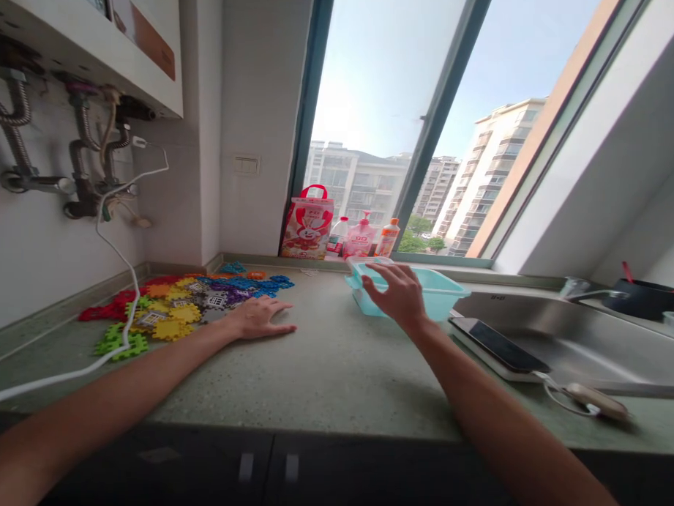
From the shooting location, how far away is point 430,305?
65.9 cm

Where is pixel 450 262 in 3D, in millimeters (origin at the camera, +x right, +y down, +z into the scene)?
(506, 56, 1202)

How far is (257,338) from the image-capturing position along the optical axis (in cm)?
41.0

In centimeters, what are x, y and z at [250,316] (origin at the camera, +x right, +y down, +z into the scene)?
(-16.4, 16.1, 40.7)

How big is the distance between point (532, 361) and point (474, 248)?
0.900 metres

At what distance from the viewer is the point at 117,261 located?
468 mm

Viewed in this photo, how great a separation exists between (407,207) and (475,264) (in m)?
0.517

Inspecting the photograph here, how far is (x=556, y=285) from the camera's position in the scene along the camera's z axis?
1.097 m

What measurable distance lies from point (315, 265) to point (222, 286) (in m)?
0.367

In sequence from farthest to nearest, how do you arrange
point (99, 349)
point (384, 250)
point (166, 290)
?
point (384, 250), point (166, 290), point (99, 349)

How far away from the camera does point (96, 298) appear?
0.404m

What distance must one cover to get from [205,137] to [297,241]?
0.475 m

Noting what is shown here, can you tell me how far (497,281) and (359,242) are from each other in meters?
0.633

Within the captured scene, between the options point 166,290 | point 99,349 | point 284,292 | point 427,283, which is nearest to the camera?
point 99,349

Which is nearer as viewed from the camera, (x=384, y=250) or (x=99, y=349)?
(x=99, y=349)

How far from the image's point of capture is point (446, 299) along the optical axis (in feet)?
2.064

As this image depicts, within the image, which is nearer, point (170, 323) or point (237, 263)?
point (170, 323)

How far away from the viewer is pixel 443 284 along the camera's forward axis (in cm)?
65.3

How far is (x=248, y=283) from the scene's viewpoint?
0.620 m

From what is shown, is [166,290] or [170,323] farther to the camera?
[166,290]

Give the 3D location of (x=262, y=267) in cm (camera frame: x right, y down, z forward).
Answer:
(-26.3, 6.9, 75.6)

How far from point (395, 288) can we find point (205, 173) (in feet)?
1.886

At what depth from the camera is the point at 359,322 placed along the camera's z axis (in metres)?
0.551
